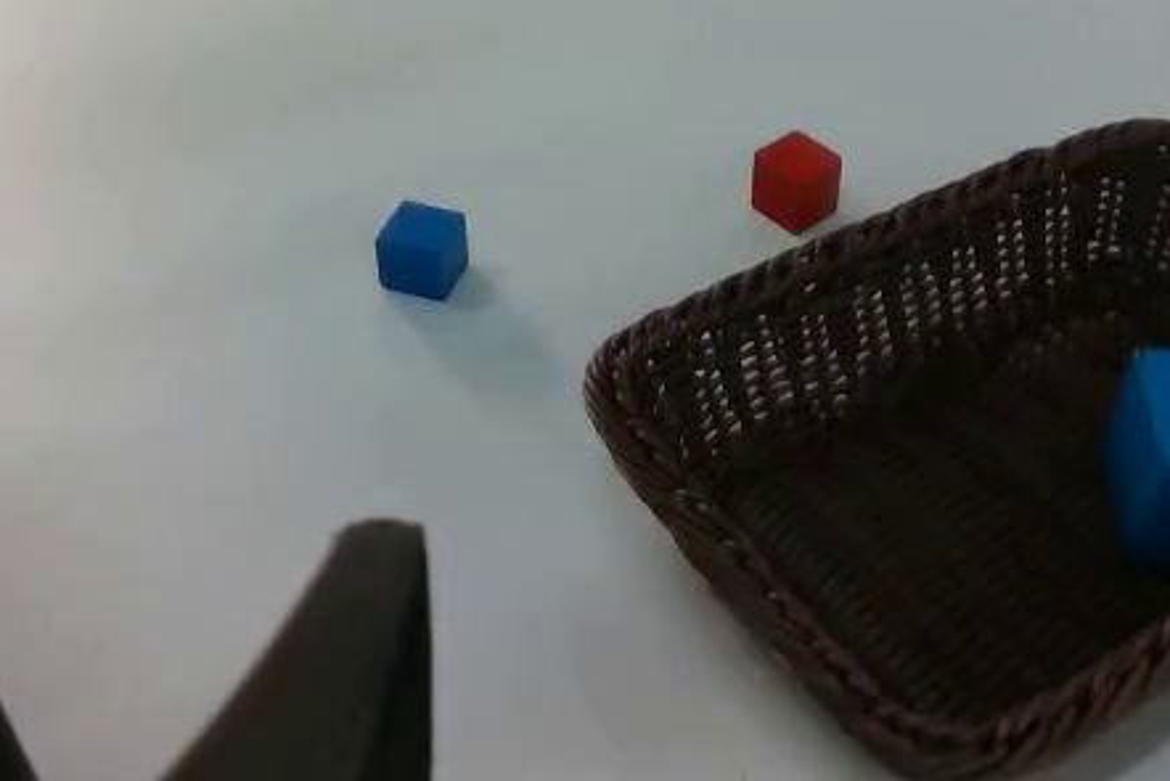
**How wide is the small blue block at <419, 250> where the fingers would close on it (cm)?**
4.1 cm

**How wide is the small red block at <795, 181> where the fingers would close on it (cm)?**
3.9 cm

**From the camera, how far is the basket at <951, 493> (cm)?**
57.4 cm

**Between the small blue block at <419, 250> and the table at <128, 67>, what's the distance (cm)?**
24.5 cm

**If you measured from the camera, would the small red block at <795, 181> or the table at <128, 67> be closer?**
the small red block

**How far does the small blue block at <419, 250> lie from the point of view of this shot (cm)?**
66.6 cm

